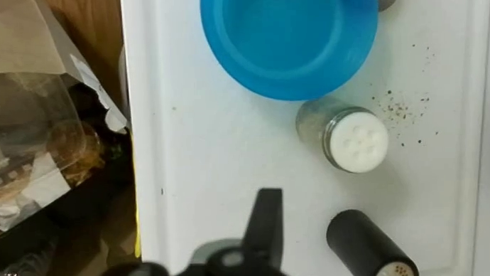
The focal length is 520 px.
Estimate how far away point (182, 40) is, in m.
0.37
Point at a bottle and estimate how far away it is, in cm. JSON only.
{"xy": [339, 128], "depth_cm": 32.0}
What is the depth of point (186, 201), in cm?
39.5
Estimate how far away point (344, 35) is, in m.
0.38
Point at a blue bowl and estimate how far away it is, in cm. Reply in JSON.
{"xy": [288, 3], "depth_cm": 38.0}
